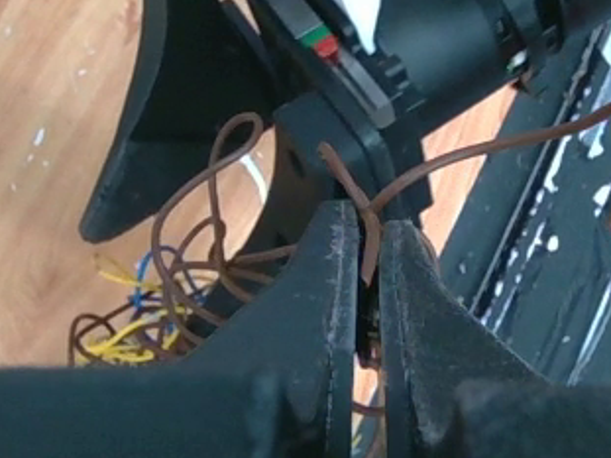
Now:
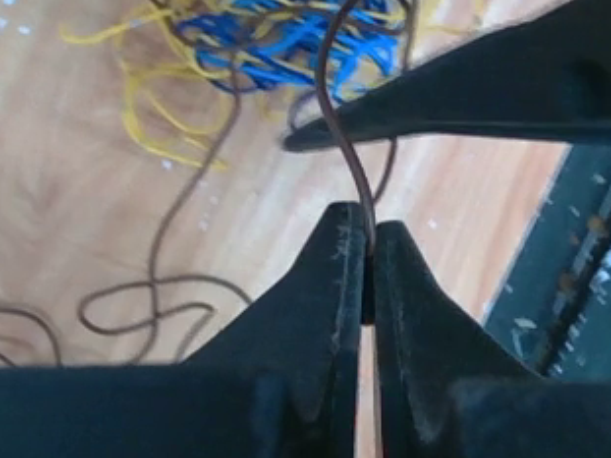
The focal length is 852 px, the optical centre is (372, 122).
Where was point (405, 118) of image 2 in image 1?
moved
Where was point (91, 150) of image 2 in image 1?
[83, 252]
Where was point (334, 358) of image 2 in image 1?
on the gripper
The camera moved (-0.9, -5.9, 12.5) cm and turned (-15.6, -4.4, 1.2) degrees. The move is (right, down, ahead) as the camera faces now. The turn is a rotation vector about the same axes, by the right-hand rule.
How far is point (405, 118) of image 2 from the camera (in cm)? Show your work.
Match in image 1: it moved, so can't triangulate
Depth ≈ 13.5 cm
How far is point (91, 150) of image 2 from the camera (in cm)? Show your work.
Match in image 1: (83, 252)
Lens distortion: small
Corrected for the turn = (83, 252) rotated by (15.6, 4.4, -1.2) degrees = (156, 23)
Shift in y = 23 - 150 = -127 px
Pixels from centre = 23 - 122 = -99 px
Depth = (focal length × move down - pixels from centre × move ahead) / shift = (852 × (-5.9) - (-99) × 12.5) / (-127) = (-5026.8 - (-1237.5)) / (-127) = -3789.3 / (-127) = 29.8 cm
